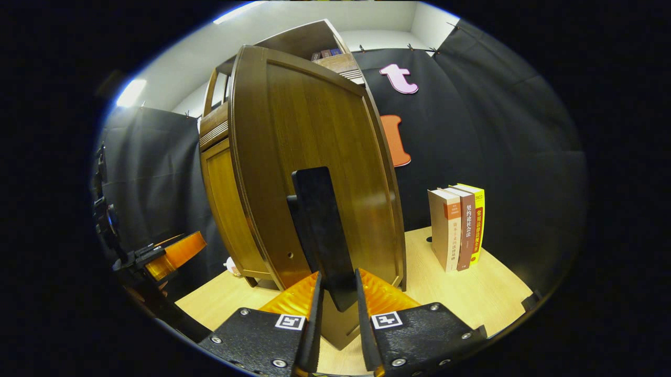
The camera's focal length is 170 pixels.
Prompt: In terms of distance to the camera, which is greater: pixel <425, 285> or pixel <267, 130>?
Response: pixel <425, 285>

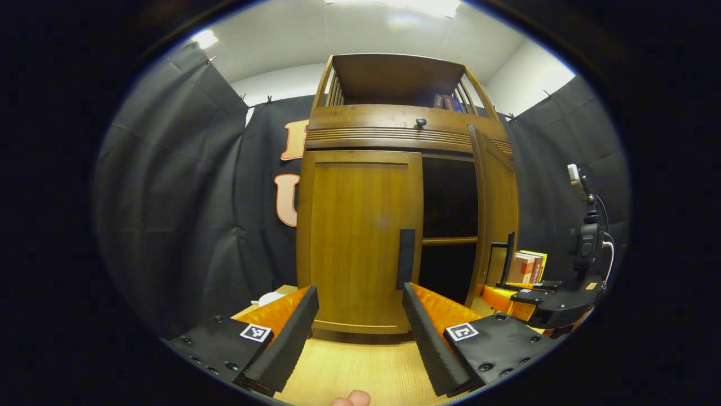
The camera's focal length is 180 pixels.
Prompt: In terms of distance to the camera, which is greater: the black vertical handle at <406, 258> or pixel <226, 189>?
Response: pixel <226, 189>

